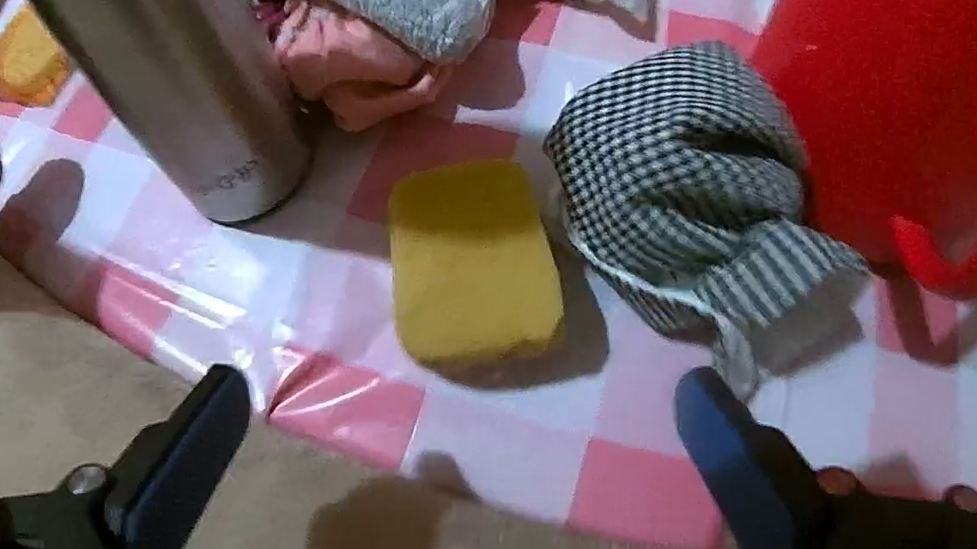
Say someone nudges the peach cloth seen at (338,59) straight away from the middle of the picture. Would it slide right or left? left
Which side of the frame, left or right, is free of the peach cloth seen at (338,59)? right
